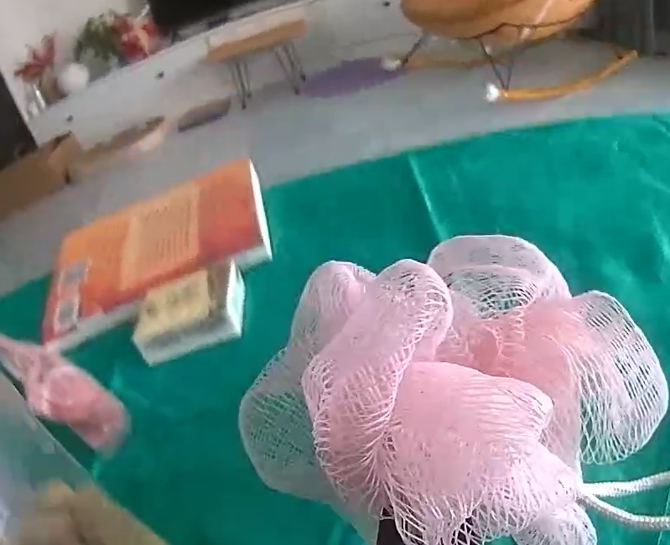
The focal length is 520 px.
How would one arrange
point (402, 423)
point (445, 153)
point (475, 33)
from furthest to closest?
1. point (475, 33)
2. point (445, 153)
3. point (402, 423)

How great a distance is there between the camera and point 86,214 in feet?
7.266

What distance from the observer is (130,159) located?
2552 mm

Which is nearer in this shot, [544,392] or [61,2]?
[544,392]

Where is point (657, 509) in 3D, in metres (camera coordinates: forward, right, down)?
(0.170, 0.135, 0.096)

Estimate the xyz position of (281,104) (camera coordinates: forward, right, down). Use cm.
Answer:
(239.3, -27.2, -80.9)

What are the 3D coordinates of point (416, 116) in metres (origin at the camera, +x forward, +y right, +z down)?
(1.868, 0.282, -0.592)

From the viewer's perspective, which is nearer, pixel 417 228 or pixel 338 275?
pixel 338 275

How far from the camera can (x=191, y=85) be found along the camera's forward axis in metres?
2.654

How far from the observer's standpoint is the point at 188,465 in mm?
266

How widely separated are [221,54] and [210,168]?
2.540ft

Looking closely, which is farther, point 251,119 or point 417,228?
point 251,119

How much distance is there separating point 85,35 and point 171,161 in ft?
3.890

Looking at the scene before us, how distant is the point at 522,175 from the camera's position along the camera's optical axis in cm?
38.9

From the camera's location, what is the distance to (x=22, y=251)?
222.4cm

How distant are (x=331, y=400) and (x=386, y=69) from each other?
2415 mm

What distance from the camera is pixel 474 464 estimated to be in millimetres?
96

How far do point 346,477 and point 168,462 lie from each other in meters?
0.204

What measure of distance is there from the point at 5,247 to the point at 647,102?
300.2cm

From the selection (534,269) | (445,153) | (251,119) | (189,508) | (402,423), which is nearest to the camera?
(402,423)

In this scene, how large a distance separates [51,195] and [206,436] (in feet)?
9.538

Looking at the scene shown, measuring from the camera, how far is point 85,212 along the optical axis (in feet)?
7.329

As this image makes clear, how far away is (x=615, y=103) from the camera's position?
5.347 feet
